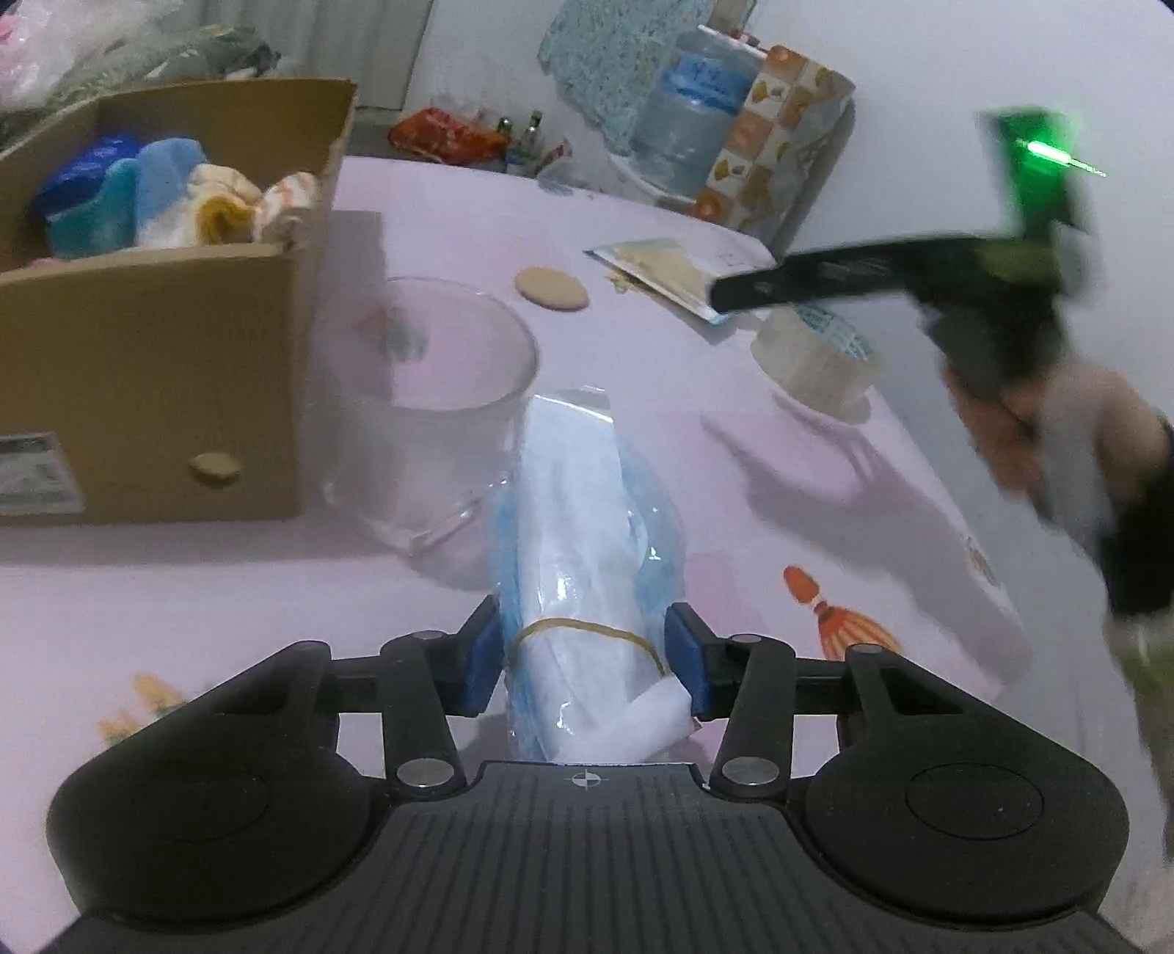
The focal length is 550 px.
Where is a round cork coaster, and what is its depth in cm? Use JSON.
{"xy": [556, 289], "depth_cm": 37.0}
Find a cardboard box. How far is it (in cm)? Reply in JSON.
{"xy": [144, 362], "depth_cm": 11.7}
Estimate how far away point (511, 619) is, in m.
0.128
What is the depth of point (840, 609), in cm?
26.1
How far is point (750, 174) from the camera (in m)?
0.927
